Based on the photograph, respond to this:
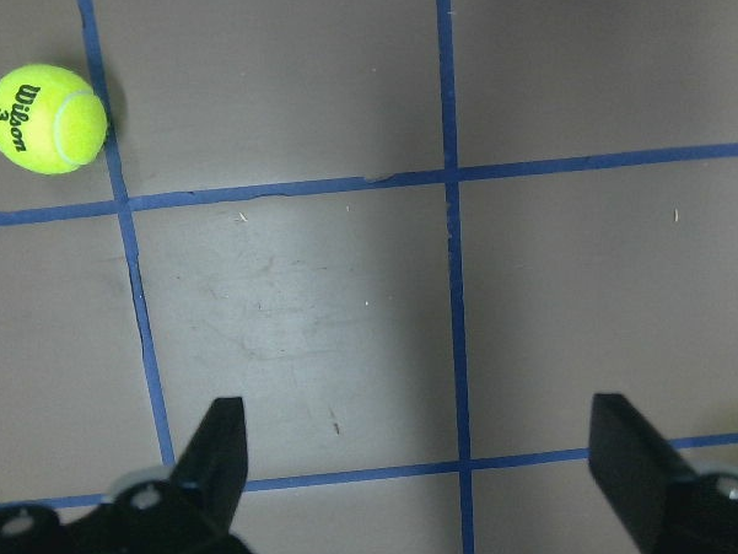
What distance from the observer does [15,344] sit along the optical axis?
17.23 inches

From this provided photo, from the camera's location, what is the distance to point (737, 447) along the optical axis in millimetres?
476

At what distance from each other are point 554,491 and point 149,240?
383 millimetres

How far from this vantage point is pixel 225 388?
451 millimetres

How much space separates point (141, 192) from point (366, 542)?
33.7cm

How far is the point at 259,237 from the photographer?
42.2 cm

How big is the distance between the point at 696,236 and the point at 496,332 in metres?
0.167

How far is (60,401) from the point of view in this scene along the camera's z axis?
45.0cm

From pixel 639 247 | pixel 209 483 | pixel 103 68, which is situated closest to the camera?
pixel 209 483

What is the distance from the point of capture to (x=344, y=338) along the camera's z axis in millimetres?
443

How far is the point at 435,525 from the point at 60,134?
407 millimetres

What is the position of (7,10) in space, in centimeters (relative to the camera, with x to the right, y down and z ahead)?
(-23.9, -17.7, 37.9)

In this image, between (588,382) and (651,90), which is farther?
(588,382)

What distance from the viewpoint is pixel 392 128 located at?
15.94 inches

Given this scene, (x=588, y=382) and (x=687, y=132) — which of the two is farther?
(x=588, y=382)

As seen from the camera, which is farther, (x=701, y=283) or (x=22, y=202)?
(x=701, y=283)

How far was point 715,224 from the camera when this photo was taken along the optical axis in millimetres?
429

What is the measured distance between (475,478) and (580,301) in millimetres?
170

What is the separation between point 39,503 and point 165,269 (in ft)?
0.747

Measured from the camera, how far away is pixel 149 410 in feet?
1.489

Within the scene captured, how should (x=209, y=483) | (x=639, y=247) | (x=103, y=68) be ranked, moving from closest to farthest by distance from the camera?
(x=209, y=483)
(x=103, y=68)
(x=639, y=247)

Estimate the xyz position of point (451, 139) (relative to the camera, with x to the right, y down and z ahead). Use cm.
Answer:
(5.9, -9.8, 40.8)

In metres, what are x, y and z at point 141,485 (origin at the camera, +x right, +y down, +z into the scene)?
(-0.040, 0.037, 0.103)
